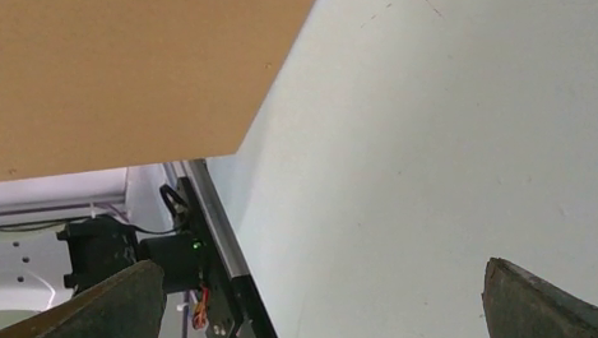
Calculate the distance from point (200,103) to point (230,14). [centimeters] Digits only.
9.0
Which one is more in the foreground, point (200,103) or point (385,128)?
point (385,128)
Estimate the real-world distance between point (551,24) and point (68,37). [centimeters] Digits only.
26.4
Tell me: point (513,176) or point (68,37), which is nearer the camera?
point (513,176)
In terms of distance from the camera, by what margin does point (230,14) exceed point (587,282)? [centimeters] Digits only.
15.0
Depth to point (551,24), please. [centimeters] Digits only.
22.9
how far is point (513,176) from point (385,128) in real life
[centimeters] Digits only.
9.6
